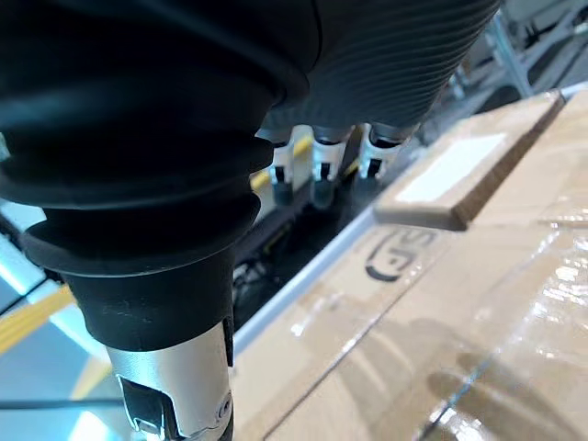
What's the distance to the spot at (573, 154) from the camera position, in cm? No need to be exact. 23
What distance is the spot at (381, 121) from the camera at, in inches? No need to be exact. 4
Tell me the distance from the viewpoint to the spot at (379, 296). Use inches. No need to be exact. 11
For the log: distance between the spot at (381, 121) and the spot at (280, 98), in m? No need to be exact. 0.04
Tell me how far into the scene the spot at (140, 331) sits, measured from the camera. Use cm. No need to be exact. 7
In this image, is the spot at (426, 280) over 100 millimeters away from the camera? Yes.
